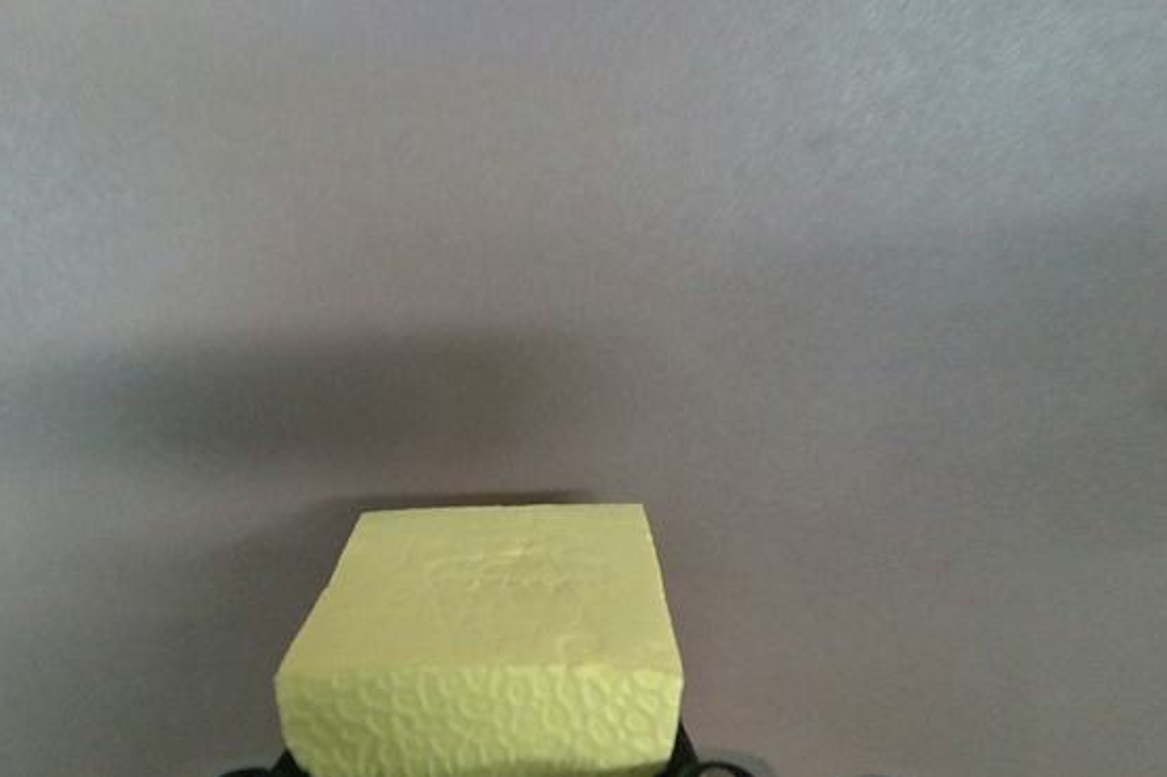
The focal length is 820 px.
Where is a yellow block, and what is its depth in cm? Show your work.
Location: (477, 685)
Edge pixels: (280, 706), (679, 706)
Size in the image = 679 - 280 = 399 px
Actual size ≈ 5.6 cm
Depth = focal length × actual size / size in the image = 820 × 5.6 / 399 = 11.5 cm
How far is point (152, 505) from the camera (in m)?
0.215
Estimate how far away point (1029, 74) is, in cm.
17.9
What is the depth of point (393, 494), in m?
0.209
